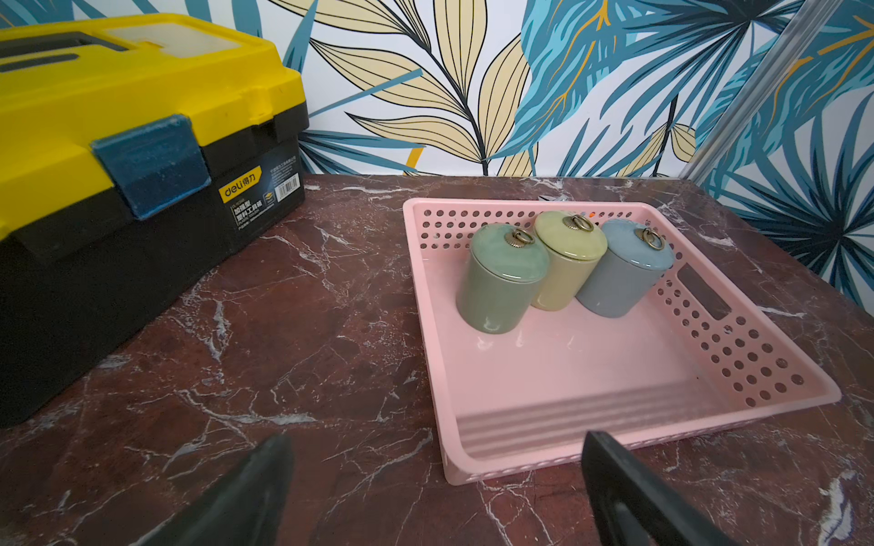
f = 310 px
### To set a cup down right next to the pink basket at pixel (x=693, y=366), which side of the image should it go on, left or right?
right

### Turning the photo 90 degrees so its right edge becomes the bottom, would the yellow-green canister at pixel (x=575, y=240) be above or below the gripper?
below

